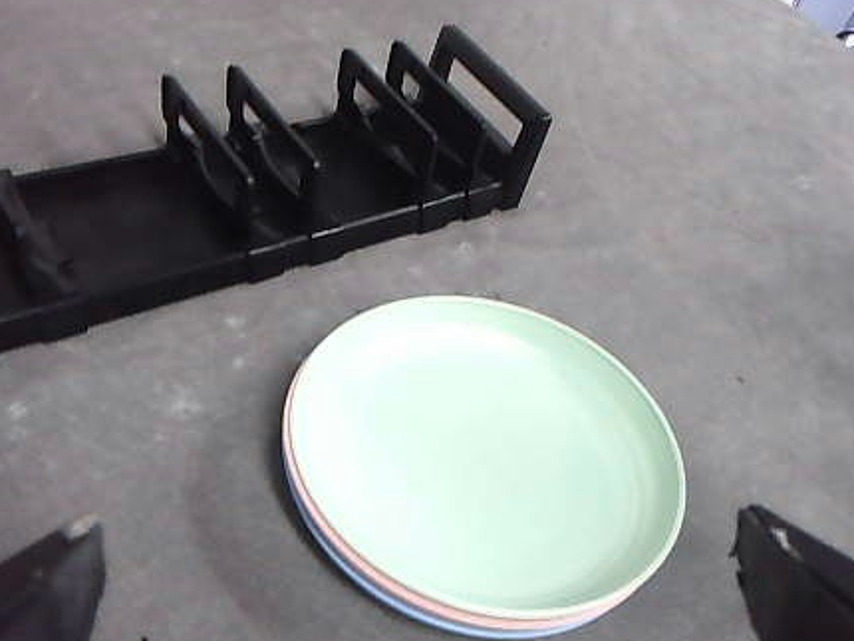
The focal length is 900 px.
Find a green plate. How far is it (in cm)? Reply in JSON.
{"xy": [485, 451], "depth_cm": 48.6}
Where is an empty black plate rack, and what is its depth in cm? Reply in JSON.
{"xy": [171, 193], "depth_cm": 56.8}
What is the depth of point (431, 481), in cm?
46.6
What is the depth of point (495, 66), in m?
0.631
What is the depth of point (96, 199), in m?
0.550
